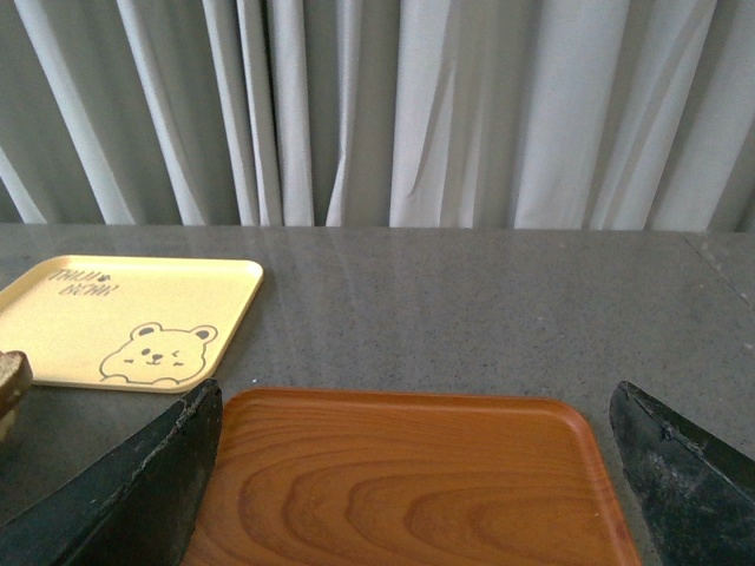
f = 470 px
Euclidean distance to the wood-grain tray near (x=332, y=478) from fingertips (millimetres): 278
